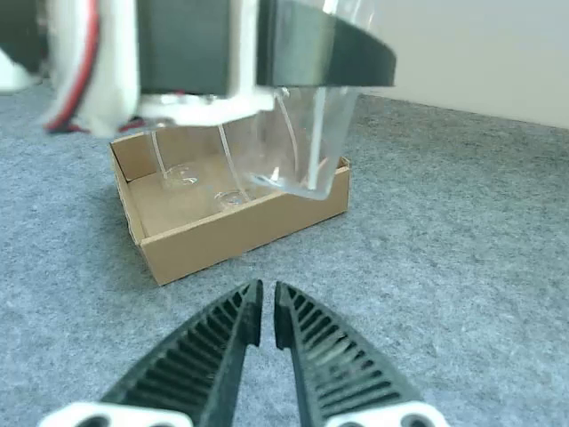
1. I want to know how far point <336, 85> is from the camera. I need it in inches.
The camera is 4.6 inches from point <336, 85>.
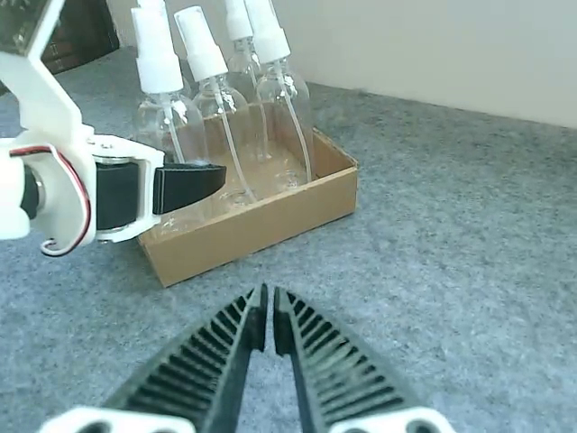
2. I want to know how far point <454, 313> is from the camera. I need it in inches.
The camera is 9.3 inches from point <454, 313>.
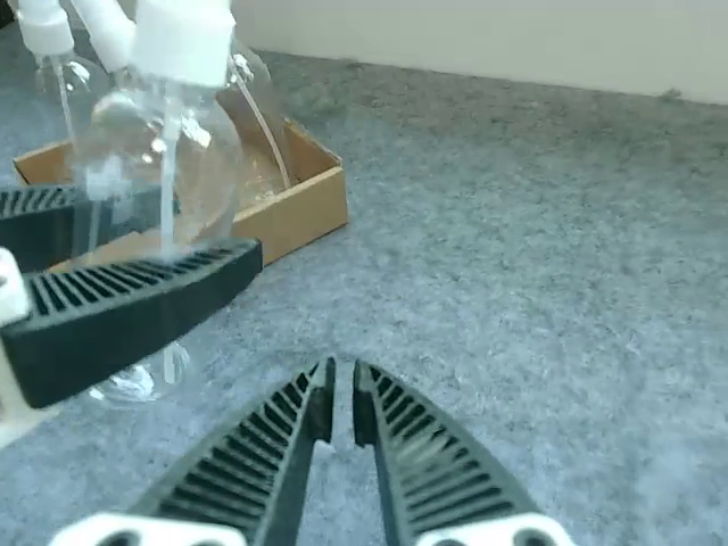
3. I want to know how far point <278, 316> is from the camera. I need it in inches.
The camera is 10.5 inches from point <278, 316>.
